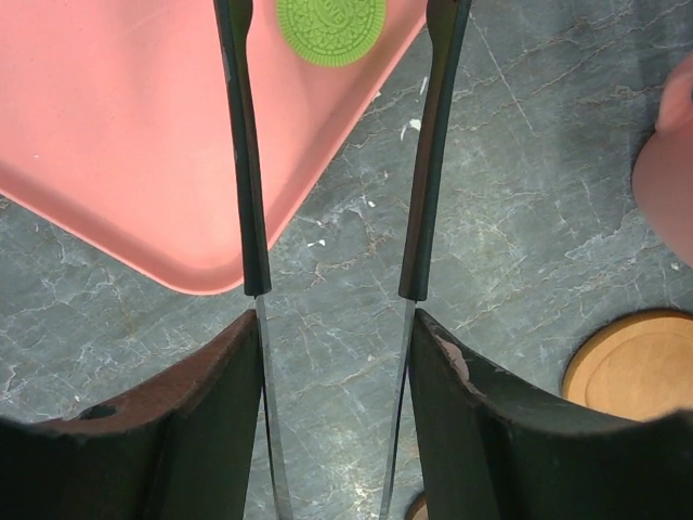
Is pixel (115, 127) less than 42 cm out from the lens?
yes
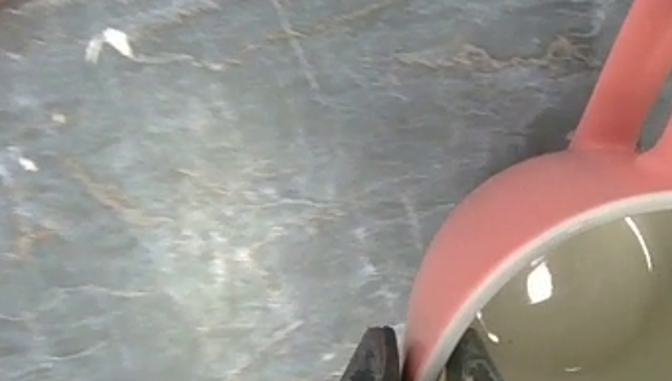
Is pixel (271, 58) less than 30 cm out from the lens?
yes
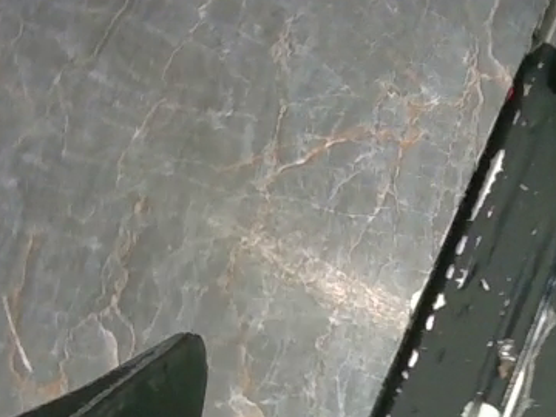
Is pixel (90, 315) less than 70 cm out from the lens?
yes
